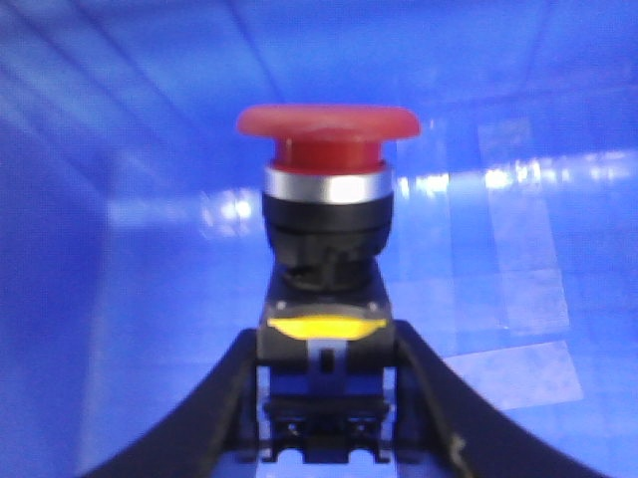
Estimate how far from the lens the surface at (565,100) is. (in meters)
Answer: 0.298
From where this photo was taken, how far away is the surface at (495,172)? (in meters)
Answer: 0.296
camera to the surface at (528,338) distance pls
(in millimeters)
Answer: 268
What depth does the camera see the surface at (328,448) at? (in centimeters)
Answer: 9.9
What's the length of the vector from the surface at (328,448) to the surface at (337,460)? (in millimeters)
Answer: 4
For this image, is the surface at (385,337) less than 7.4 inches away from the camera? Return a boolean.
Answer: true
